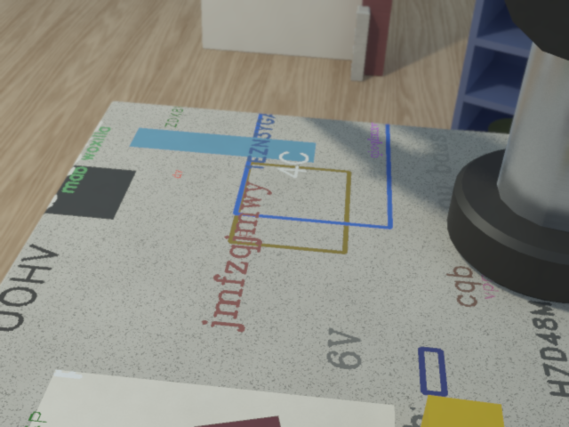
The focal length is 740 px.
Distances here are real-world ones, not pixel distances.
[request] Please give distance of the point at 1,114 from the point at 187,402. Write numbers in words.
[reply] sixty-six inches
[request] The point at 335,92 and the point at 419,401: distance? Write numbers in words.
[reply] sixty-seven inches
[request] Please tell me the depth of the point at 94,69 as seen from the camera. Write numbers in words.
[reply] eighty-one inches
[request] Estimate the distance between the camera and the point at 564,234. Write numbers in words.
[reply] seventeen inches
[request] Checking: how far is the point at 187,402 from my camera right now? Write numbers in words.
[reply] fourteen inches
[request] Please compute the straight-line distance between the point at 564,234 and the point at 94,69. Write numbers in words.
[reply] seventy-two inches
[request] Which sits closer to the camera, the point at 335,92 or the point at 419,401, in this frame?
[reply] the point at 419,401
